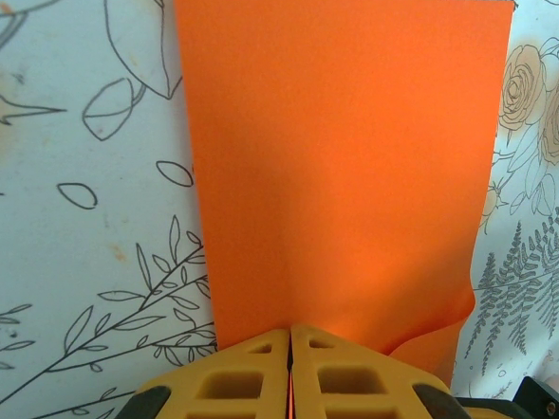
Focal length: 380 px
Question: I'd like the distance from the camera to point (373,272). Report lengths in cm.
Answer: 10.3 cm

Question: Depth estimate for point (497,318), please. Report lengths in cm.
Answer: 16.3 cm

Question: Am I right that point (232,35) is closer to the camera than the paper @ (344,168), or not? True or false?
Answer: True

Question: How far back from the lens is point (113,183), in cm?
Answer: 6.1 cm

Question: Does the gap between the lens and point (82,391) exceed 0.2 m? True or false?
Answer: False

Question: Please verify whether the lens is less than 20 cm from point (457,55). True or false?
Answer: True

